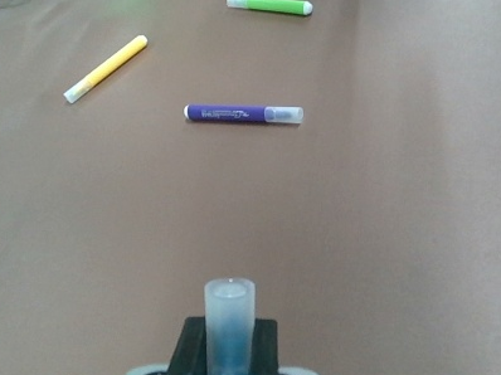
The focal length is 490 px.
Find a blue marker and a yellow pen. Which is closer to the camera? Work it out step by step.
Blue marker: pixel (228, 354), depth ≈ 15.0 cm
Yellow pen: pixel (106, 68), depth ≈ 63.0 cm
Depths: 15.0 < 63.0
Answer: blue marker
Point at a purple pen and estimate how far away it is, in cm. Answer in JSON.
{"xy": [241, 115], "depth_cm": 48.5}
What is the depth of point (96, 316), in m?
0.39
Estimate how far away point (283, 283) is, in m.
0.36
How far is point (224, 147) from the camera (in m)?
0.47
